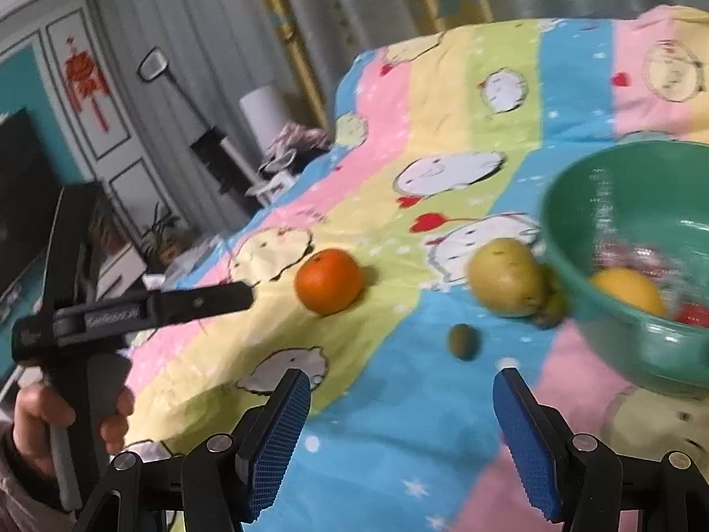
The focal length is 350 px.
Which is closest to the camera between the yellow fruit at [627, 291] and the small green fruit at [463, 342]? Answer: the yellow fruit
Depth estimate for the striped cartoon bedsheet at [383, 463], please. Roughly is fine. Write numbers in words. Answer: one hundred seventy-nine millimetres
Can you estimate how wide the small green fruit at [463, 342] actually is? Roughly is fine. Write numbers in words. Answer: twenty-four millimetres
